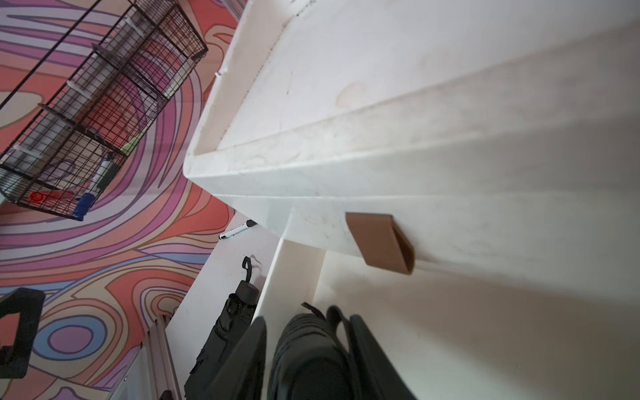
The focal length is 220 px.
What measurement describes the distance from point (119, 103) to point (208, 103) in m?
0.428

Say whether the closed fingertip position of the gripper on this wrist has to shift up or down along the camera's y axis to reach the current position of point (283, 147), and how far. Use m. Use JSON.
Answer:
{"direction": "up", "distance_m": 0.069}

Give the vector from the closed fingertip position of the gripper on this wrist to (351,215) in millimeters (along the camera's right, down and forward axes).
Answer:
(17, -44, -2)

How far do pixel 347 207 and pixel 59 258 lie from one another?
0.658 meters

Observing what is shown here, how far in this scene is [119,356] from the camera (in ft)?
1.825

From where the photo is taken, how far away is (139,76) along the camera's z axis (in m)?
0.468

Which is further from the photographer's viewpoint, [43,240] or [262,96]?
[43,240]

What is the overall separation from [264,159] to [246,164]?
13mm

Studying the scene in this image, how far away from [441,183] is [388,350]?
17.3cm

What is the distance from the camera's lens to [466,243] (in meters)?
0.080

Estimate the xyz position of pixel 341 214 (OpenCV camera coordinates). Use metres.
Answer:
(0.014, 0.006, 0.100)

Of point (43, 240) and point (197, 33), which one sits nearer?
point (197, 33)

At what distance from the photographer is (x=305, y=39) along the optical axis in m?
0.162

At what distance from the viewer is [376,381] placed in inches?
2.48

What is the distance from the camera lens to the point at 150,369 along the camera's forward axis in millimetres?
496

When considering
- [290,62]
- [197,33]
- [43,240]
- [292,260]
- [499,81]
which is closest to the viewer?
[499,81]

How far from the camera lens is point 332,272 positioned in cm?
24.0

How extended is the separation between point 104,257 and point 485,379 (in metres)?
0.681

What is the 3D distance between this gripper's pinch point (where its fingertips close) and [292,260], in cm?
13.1

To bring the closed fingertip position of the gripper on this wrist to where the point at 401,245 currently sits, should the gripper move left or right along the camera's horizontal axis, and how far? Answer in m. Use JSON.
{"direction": "right", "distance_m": 0.038}

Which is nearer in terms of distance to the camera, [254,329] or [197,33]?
[254,329]

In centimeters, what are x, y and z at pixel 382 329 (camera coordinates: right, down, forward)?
(6.2, 10.2, 18.9)

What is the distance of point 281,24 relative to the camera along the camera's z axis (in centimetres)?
21.8

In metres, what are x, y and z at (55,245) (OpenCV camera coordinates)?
(-0.517, 0.088, 0.456)

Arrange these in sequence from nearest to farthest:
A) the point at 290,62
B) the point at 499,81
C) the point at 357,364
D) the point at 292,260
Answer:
1. the point at 499,81
2. the point at 357,364
3. the point at 290,62
4. the point at 292,260

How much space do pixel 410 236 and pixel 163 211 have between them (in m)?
0.623

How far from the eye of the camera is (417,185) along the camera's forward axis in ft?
0.201
